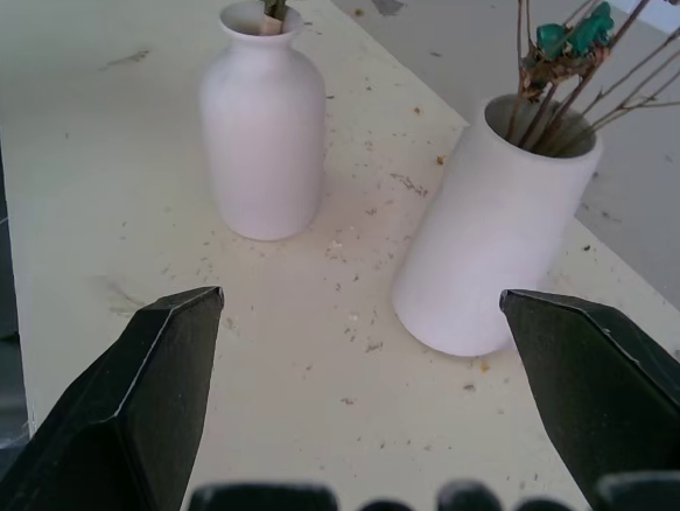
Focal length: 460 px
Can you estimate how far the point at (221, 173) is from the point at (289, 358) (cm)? 13 cm
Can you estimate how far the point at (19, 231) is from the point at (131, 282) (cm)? 9 cm
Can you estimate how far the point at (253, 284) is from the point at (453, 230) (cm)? 14 cm
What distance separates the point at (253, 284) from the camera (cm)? 31 cm
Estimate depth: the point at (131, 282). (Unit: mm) 293 mm
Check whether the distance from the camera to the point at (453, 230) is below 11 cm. no
